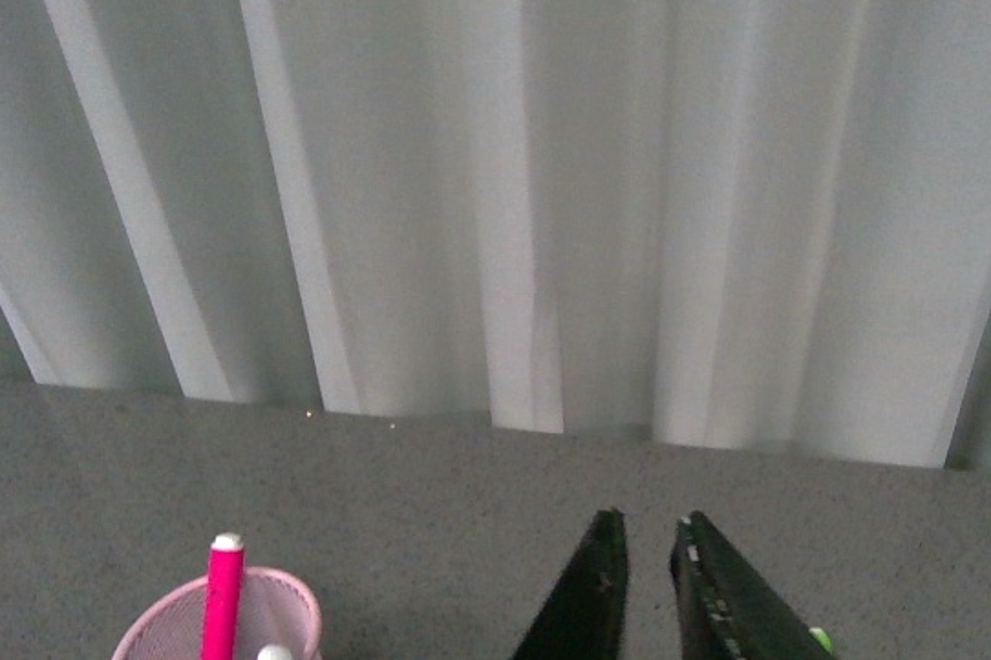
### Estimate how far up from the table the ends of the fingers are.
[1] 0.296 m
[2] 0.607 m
[1]

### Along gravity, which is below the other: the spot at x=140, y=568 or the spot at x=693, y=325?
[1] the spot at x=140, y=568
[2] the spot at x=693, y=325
[1]

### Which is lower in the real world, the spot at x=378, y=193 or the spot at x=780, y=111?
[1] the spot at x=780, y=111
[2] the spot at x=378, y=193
[2]

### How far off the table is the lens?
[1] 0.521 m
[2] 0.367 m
[2]

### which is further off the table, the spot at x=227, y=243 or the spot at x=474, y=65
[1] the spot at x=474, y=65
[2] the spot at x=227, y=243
[1]

